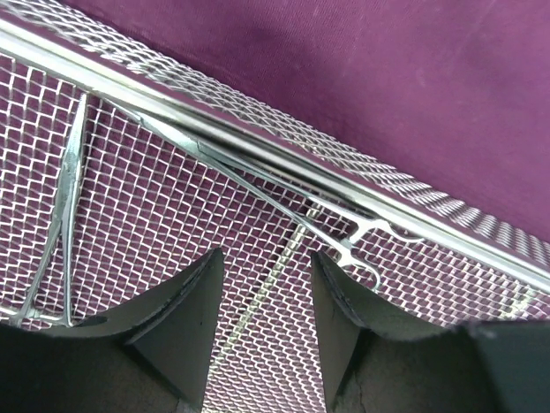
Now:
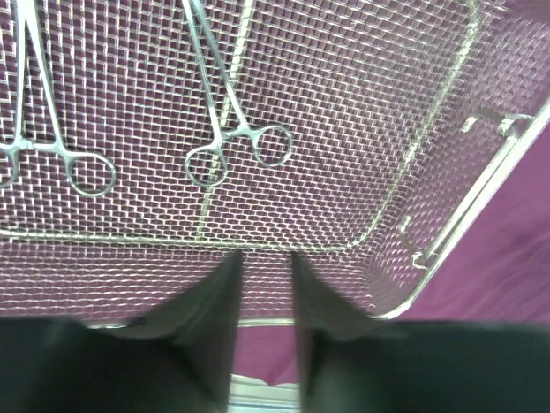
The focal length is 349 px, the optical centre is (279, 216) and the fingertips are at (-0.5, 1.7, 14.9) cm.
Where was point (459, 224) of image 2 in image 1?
out of view
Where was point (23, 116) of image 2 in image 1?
[37, 290]
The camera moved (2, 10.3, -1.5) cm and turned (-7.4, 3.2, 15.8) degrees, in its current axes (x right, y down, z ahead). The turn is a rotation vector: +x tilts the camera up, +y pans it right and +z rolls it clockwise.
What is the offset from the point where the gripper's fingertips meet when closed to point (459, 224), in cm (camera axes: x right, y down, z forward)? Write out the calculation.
Match in image 1: out of view, so can't triangulate
Depth ~ 24.1 cm
Right of the camera ~ 12.6 cm
Down from the camera ~ 0.6 cm
Offset = (right, down, depth) - fingertips = (12.6, 0.6, 24.1) - (-0.5, 1.7, 14.9) = (13.1, -1.1, 9.2) cm
Is that point where the fingertips would close? no
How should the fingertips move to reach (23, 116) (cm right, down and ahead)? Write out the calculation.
Match in image 1: (37, 290)
Lens distortion: small
With the camera's turn undone = (37, 290) rotated by (7.4, -3.2, -15.8) degrees = (39, 312)
Parallax in y = 312 - 116 = 196 px
Pixels from centre = 312 - 216 = 96 px
Depth = (focal length * move down - pixels from centre * move ahead) / parallax = (349 * 10.3 - 96 * (-1.5)) / 196 = (3594.7 - (-144)) / 196 = 3738.7 / 196 = 19.1 cm
Right of the camera ~ -14.3 cm
Down from the camera ~ -5.5 cm
Offset = (right, down, depth) - fingertips = (-14.3, -5.5, 19.1) - (-0.5, 1.7, 14.9) = (-13.8, -7.2, 4.2) cm
Is that point where the fingertips would close? no
